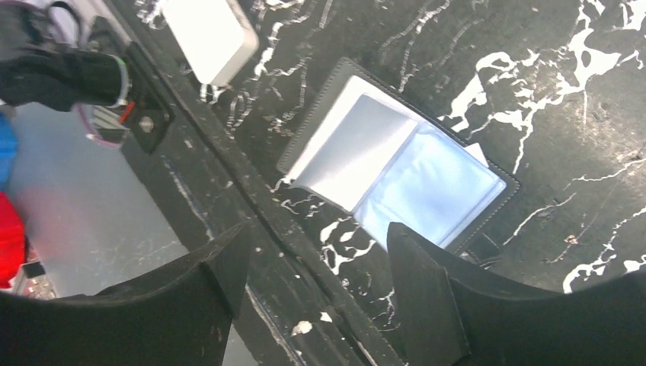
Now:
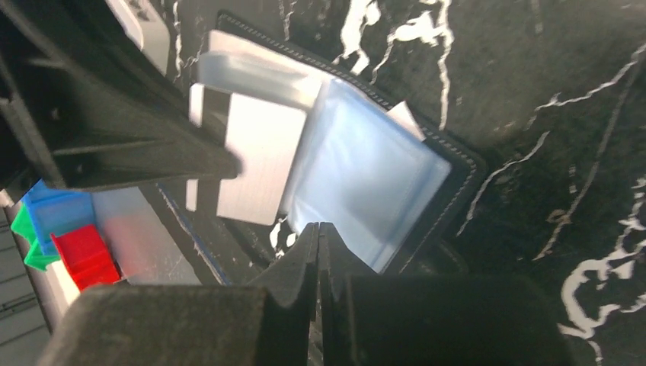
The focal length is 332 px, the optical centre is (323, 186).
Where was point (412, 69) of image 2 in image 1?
[500, 139]
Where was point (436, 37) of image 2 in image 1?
[522, 126]
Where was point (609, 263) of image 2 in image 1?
[592, 266]
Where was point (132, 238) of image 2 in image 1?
[85, 216]
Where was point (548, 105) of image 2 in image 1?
[579, 179]
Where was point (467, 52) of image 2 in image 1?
[540, 140]
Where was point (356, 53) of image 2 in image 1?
[459, 118]
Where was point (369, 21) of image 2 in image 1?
[477, 102]
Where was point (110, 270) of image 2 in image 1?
[18, 249]
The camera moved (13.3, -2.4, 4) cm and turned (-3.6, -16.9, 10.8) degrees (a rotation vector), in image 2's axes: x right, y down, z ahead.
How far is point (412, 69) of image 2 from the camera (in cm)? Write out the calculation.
Match in image 1: (500, 139)
Lens distortion: small
Corrected for the turn = (500, 139) rotated by (3.6, 16.9, -10.8) degrees = (640, 51)
Parallax in x = 640 − 412 = 228 px
Pixels from centre = 640 − 323 = 317 px
Depth = (focal length × move right − pixels from centre × move ahead) ÷ parallax = (332 × 13.3 − 317 × 4) ÷ 228 = (4415.6 − 1268) ÷ 228 = 3147.6 ÷ 228 = 13.8 cm
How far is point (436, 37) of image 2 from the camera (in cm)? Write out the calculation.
Match in image 1: (522, 126)
Lens distortion: small
Corrected for the turn = (522, 126) rotated by (3.6, 16.9, -10.8) degrees = (672, 26)
Parallax in x = 672 − 436 = 236 px
Pixels from centre = 672 − 323 = 349 px
Depth = (focal length × move right − pixels from centre × move ahead) ÷ parallax = (332 × 13.3 − 349 × 4) ÷ 236 = (4415.6 − 1396) ÷ 236 = 3019.6 ÷ 236 = 12.8 cm
